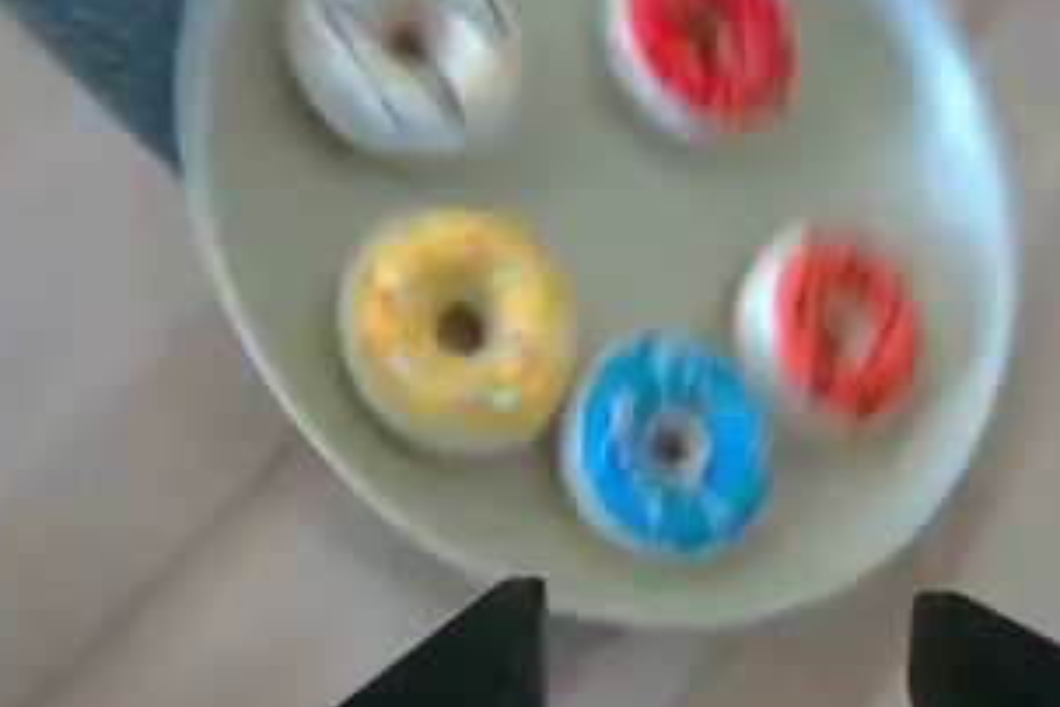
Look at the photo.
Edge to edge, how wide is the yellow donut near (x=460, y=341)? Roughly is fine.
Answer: 0.05 m.
